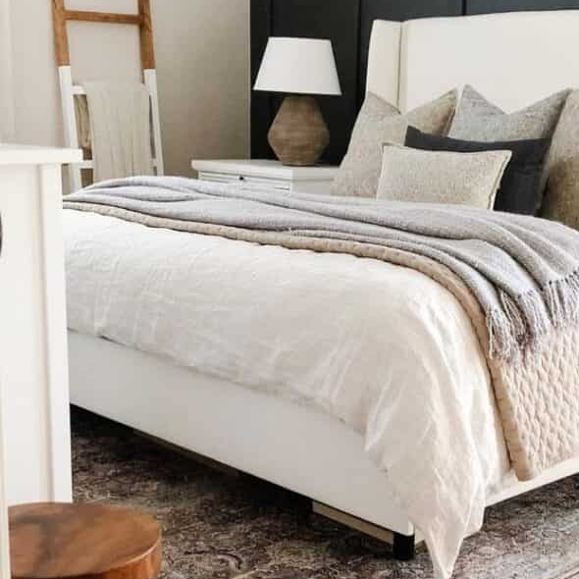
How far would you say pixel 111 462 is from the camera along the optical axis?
2720 millimetres

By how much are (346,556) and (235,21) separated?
3703 millimetres

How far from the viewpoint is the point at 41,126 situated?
4.55 m

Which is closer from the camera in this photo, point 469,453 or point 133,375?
point 469,453

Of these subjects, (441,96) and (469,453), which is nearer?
(469,453)

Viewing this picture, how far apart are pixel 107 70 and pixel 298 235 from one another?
2.69 meters

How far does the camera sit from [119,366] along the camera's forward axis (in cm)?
261

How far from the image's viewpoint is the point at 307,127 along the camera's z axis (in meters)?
4.60

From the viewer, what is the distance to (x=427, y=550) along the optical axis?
7.13 feet

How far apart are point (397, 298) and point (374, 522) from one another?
1.58 feet

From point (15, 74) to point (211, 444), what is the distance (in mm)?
2696

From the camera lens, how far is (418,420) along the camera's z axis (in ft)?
6.05

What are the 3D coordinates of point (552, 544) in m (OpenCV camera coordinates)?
(0.62, 0.59, 2.22)

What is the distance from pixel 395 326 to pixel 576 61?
7.18ft

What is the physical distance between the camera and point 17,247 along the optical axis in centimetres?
134

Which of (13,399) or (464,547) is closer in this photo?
(13,399)

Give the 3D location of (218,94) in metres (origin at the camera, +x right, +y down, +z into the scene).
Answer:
(-0.40, -1.09, 5.22)

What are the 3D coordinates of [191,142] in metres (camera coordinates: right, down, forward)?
(-0.54, -0.81, 5.16)

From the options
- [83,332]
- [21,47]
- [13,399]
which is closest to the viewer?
[13,399]

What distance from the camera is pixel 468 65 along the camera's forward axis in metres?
4.00

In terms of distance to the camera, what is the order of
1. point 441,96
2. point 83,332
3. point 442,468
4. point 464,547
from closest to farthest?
point 442,468
point 464,547
point 83,332
point 441,96

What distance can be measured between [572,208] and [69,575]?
7.54 ft

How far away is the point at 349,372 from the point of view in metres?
1.95
